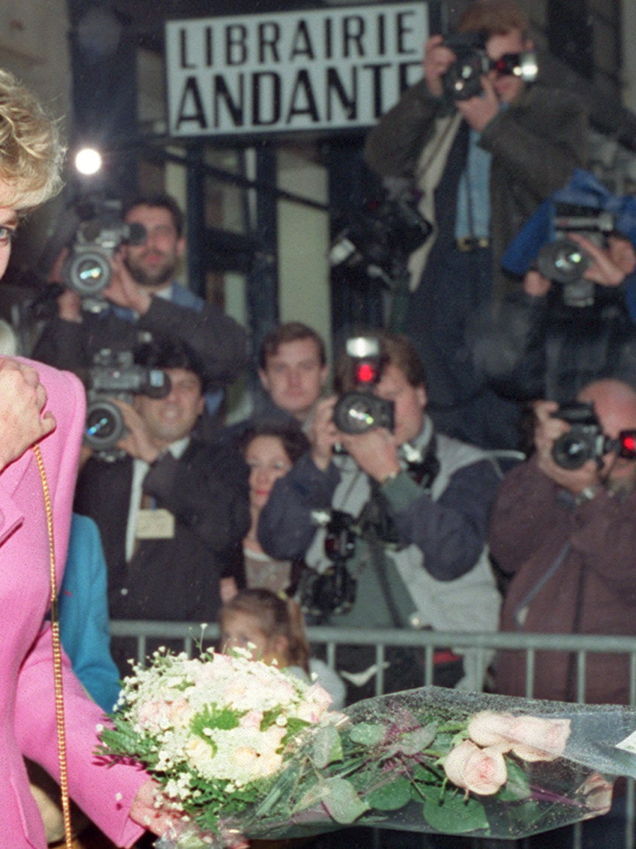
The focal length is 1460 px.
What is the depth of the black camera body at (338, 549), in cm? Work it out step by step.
Opposite edges: (341, 511), (317, 623)
Actual span: about 35.2 cm
Apparent span = sqrt((341 - 317)^2 + (623 - 511)^2) = 115 px
Distance from the camera = focal length * actual span / apparent span = 1460 * 35.2 / 115 = 446.9 cm
